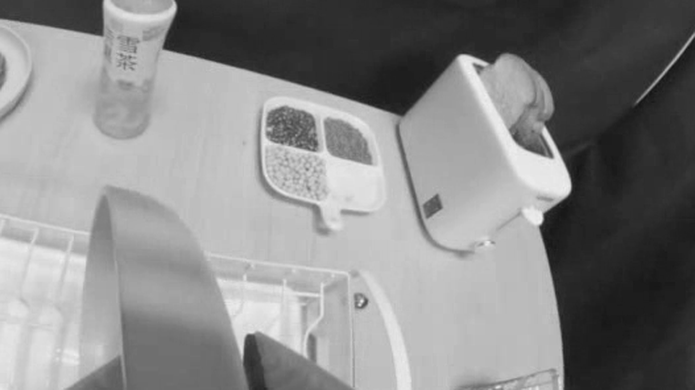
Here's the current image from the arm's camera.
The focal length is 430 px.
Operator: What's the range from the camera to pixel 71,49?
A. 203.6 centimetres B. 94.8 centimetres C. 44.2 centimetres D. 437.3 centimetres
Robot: C
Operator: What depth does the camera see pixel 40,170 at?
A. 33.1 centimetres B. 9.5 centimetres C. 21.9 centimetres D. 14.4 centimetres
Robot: A
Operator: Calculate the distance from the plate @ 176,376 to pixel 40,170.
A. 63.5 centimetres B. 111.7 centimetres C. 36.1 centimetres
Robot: C
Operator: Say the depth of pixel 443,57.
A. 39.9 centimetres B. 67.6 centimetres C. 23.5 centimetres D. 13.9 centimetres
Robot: B
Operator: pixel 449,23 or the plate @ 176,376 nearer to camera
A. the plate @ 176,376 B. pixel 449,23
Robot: A
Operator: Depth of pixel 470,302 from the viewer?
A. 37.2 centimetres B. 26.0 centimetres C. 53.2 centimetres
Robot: C
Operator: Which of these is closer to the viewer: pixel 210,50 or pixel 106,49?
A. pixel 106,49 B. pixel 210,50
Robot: A
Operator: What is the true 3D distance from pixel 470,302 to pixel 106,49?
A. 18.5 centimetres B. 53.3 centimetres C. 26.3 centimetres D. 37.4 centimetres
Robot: B
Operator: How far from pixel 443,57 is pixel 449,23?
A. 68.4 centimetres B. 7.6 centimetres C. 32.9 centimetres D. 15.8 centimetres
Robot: B
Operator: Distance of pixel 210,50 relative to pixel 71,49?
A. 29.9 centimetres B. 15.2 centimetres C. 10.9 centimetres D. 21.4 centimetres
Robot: D
